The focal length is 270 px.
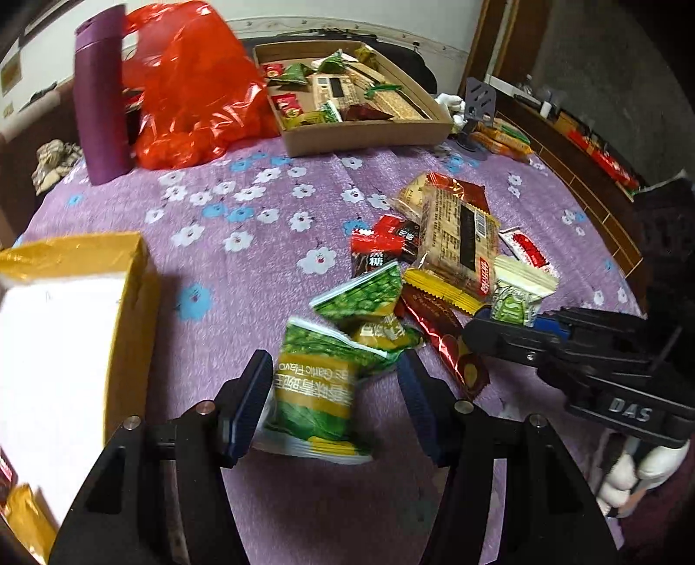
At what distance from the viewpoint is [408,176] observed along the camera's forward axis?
0.828 ft

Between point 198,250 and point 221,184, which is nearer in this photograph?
point 198,250

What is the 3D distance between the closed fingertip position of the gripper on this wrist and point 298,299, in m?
0.046

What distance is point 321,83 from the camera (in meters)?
0.279

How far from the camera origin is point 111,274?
5.47 inches

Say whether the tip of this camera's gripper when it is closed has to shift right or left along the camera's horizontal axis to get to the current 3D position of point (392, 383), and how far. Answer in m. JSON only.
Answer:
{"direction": "right", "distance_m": 0.032}

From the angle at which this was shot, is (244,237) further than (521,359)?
Yes

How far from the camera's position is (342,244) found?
0.191 metres

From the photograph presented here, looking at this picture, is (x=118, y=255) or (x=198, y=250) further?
(x=198, y=250)

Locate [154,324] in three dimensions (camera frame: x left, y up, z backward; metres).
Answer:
(0.106, -0.023, -0.131)

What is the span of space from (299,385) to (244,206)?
15.4 cm

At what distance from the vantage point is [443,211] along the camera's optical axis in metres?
0.177

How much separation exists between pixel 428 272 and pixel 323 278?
0.220ft

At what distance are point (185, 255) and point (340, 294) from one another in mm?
120

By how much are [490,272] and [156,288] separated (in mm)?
223

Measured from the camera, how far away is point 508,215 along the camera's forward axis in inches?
9.59

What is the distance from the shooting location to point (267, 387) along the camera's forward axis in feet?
0.342

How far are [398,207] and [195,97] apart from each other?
243 millimetres

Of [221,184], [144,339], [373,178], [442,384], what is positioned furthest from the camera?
[373,178]

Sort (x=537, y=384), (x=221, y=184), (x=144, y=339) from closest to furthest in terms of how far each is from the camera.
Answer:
(x=144, y=339) → (x=537, y=384) → (x=221, y=184)

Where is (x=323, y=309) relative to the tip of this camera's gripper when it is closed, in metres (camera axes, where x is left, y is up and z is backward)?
(0.005, 0.023, 0.007)

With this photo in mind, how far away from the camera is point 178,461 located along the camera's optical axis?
49 mm

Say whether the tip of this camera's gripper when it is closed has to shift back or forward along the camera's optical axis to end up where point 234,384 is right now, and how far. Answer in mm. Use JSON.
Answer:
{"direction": "back", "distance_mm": 40}

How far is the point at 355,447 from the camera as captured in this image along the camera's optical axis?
4.29 inches

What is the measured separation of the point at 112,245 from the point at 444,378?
21.9 centimetres

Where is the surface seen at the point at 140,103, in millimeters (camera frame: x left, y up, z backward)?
(268, 251, -230)

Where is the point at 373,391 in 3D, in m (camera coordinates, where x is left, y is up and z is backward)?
(-0.021, -0.057, -0.134)
